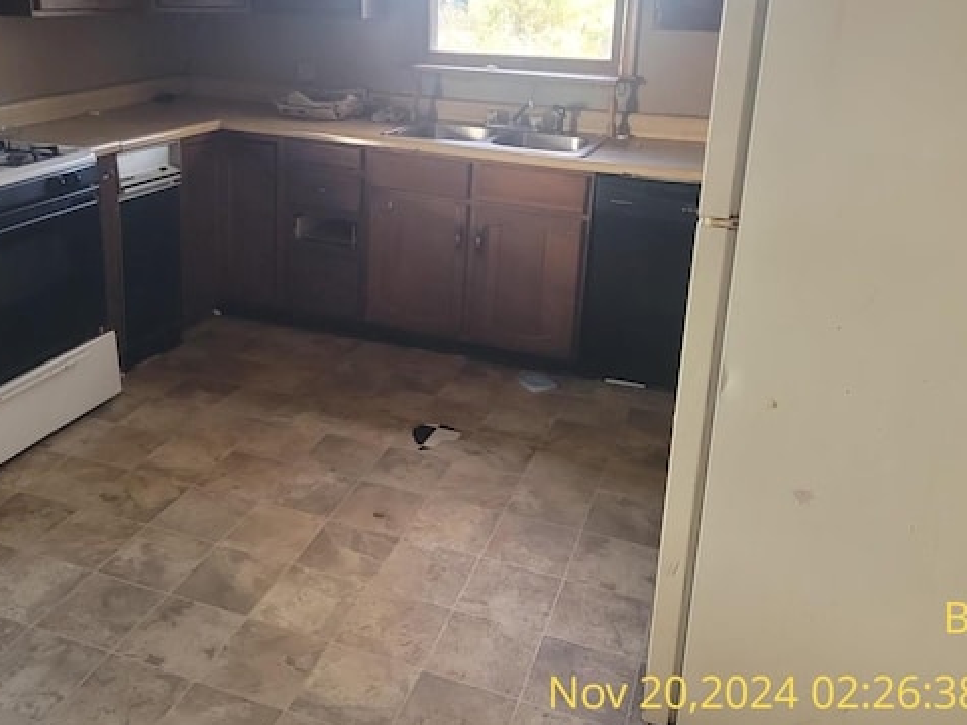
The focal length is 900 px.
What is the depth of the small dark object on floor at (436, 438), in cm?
304.9
